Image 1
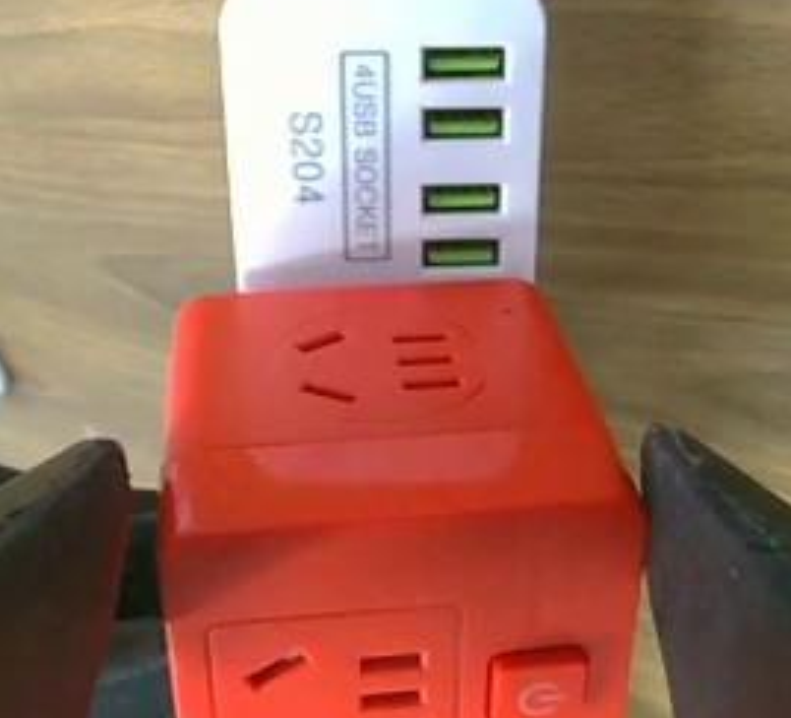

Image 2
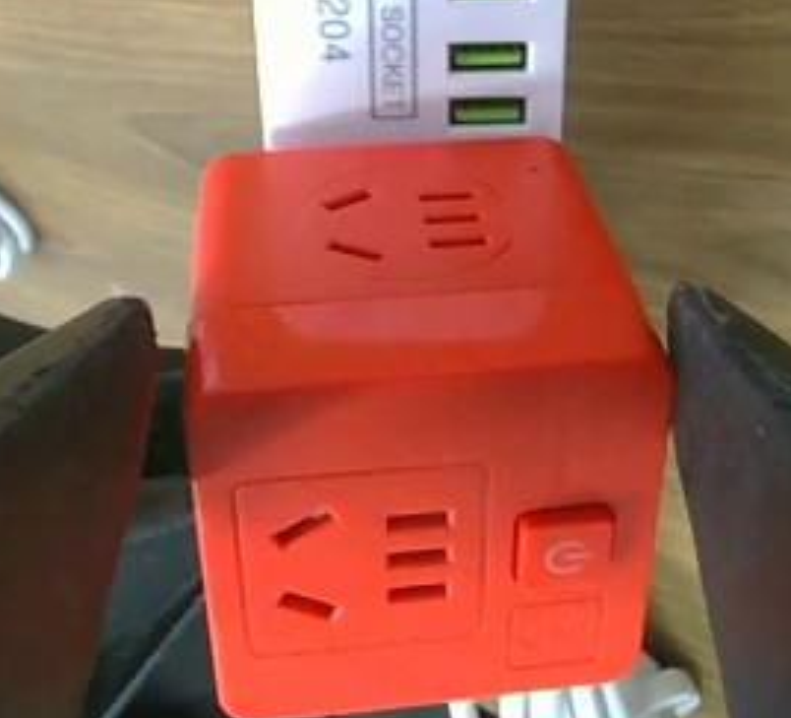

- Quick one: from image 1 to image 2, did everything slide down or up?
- up
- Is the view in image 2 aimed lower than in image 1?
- yes
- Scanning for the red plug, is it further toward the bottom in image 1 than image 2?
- yes
